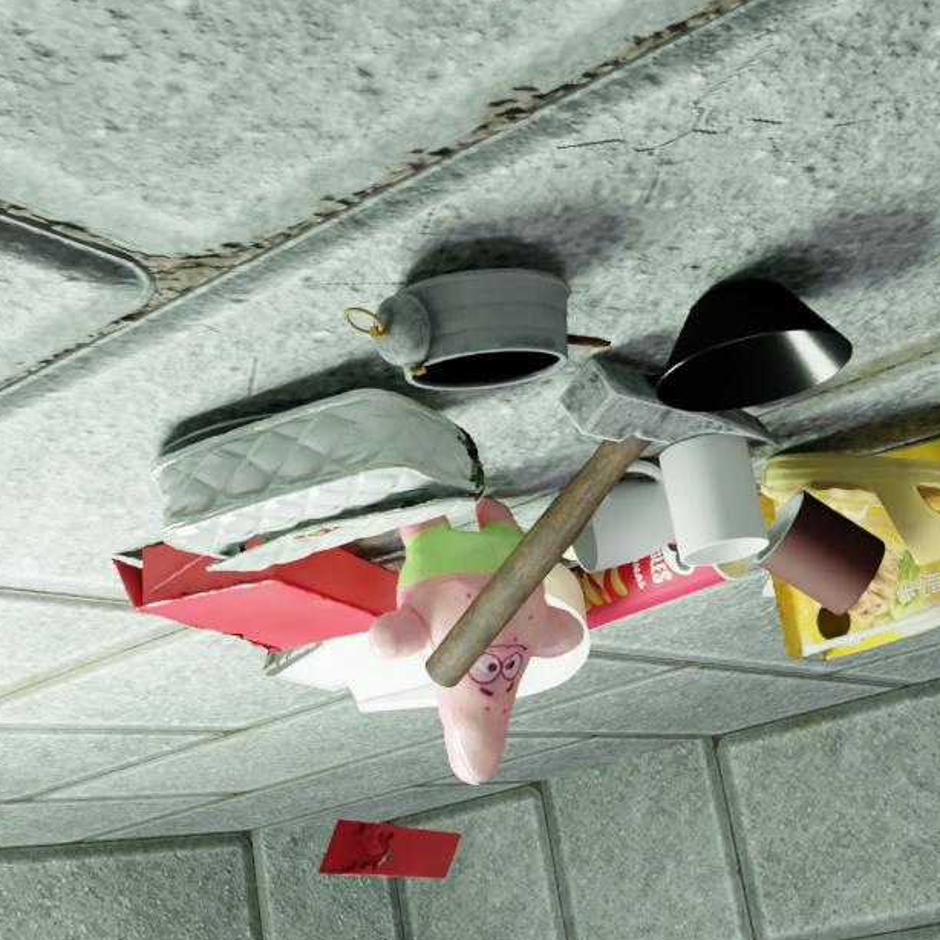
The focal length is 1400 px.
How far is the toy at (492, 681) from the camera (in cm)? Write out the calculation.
Edges: (435, 518), (579, 665)
Physical size ~ 16.7 cm
Size in the image = sqrt((579 - 435)**2 + (665 - 518)**2) = 206 px
Distance from the camera = focal length * physical size / size in the image = 1400 * 16.7 / 206 = 113.5 cm
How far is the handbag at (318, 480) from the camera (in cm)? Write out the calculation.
Edges: (163, 529), (474, 442)
Physical size ~ 21.5 cm
Size in the image = sqrt((474 - 163)**2 + (529 - 442)**2) = 323 px
Distance from the camera = focal length * physical size / size in the image = 1400 * 21.5 / 323 = 93.2 cm
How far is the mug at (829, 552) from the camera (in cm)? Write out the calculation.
Edges: (770, 523), (870, 585)
Physical size ~ 9.9 cm
Size in the image = sqrt((870 - 770)**2 + (585 - 523)**2) = 118 px
Distance from the camera = focal length * physical size / size in the image = 1400 * 9.9 / 118 = 117.5 cm
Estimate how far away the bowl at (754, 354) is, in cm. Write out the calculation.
Edges: (656, 385), (852, 347)
Physical size ~ 12.4 cm
Size in the image = sqrt((852 - 656)**2 + (385 - 347)**2) = 200 px
Distance from the camera = focal length * physical size / size in the image = 1400 * 12.4 / 200 = 86.8 cm
